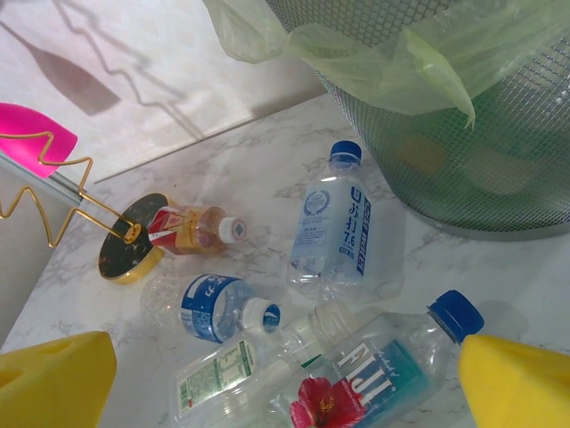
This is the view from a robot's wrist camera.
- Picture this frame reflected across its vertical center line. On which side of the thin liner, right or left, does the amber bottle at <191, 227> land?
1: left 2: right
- 2
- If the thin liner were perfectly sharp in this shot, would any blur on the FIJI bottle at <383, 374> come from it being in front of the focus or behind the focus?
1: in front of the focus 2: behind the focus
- 2
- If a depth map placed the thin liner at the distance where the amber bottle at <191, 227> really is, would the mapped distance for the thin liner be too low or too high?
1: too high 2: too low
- 1
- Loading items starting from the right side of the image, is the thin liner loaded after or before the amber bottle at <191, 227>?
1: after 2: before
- 2
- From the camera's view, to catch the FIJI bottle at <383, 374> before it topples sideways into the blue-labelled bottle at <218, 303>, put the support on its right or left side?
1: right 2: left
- 2
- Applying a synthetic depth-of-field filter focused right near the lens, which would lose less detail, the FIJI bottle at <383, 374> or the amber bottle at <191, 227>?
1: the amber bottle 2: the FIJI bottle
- 2
